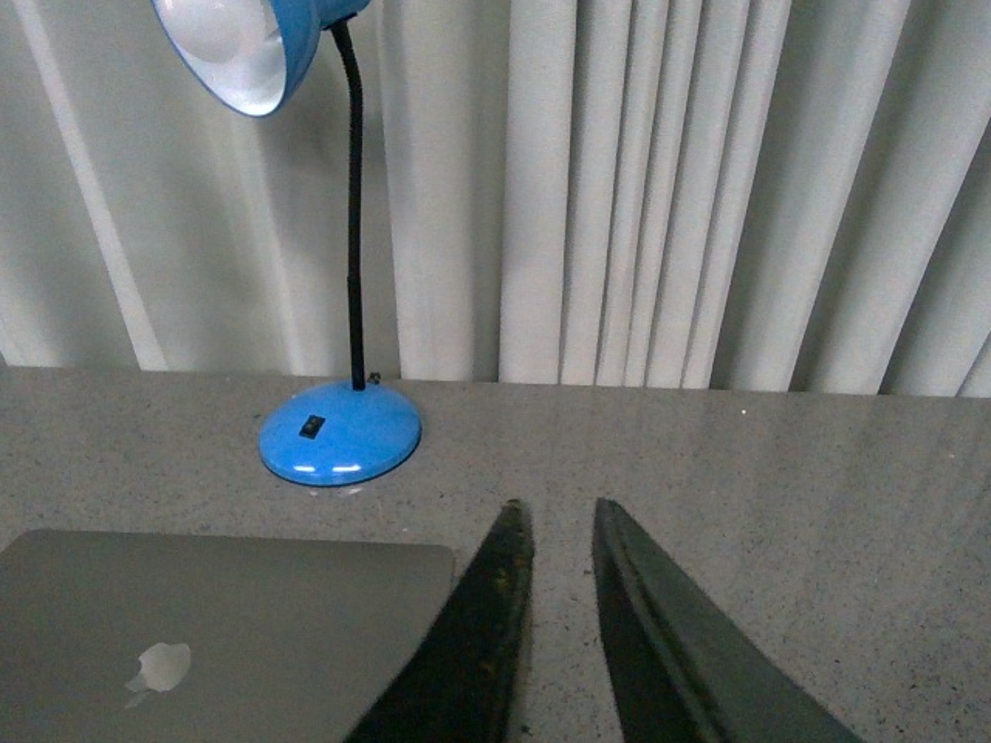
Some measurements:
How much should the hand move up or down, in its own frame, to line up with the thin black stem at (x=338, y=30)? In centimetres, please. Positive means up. 6.7
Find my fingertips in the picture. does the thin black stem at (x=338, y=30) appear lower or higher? higher
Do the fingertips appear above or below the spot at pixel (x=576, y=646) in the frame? above
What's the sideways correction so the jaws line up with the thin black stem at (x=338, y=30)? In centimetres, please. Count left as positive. 11.7
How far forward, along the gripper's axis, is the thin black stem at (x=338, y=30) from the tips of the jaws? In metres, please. 0.401
